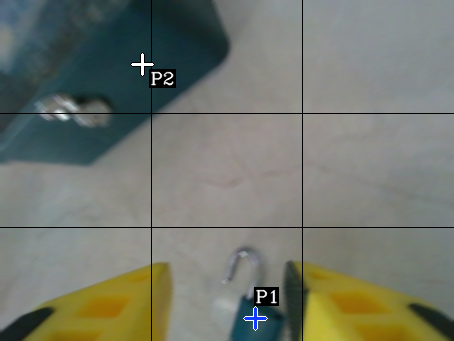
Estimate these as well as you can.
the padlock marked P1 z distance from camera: 139 millimeters.
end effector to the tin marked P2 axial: 89 millimeters.
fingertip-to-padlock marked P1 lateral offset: Right: 14 millimeters.
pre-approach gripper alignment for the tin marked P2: Left: 45 millimeters, up: 58 millimeters.
